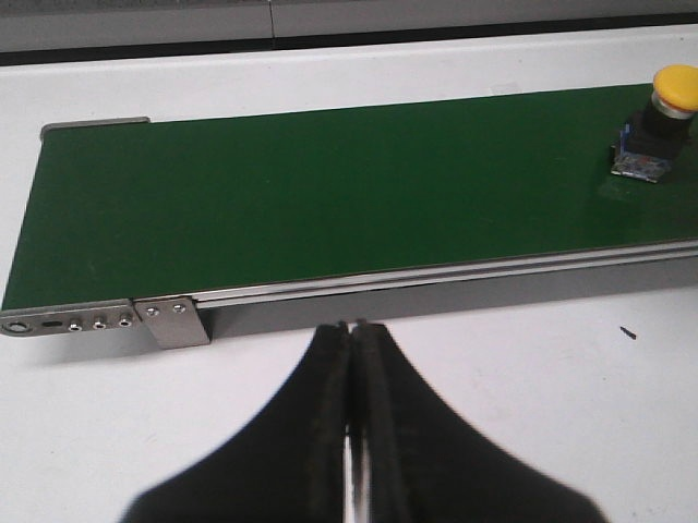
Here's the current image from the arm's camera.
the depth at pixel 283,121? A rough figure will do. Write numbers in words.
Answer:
Forty centimetres.
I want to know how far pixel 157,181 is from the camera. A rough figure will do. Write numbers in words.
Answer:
Thirty-seven centimetres.
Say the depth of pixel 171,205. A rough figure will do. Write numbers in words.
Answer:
Thirty-six centimetres.
